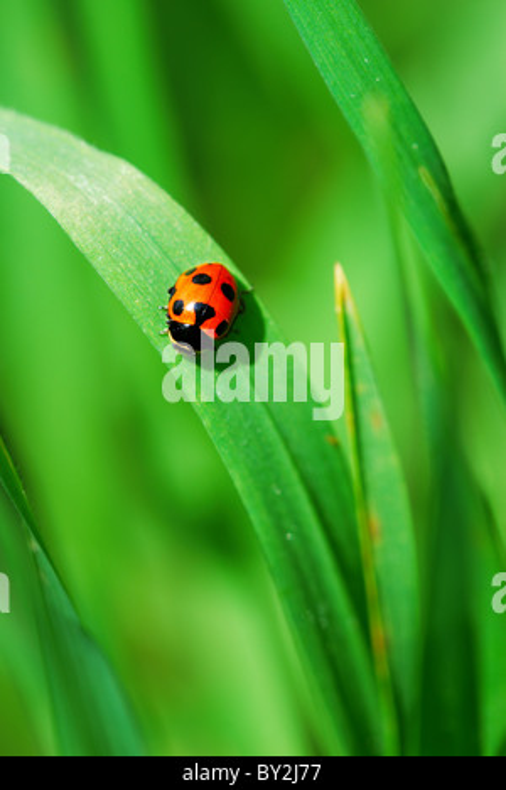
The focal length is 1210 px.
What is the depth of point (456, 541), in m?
0.077
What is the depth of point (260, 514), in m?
0.074
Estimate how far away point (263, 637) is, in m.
0.104
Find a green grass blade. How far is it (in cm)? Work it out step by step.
Pixel: (383, 530)
Edges: (339, 267), (410, 746)
Size in pixels = √((410 - 339)² + (746 - 267)²) = 484 px
Physical size ≈ 3.1 cm
Depth = focal length × physical size / size in pixels = 1210 × 3.1 / 484 = 7.8 cm
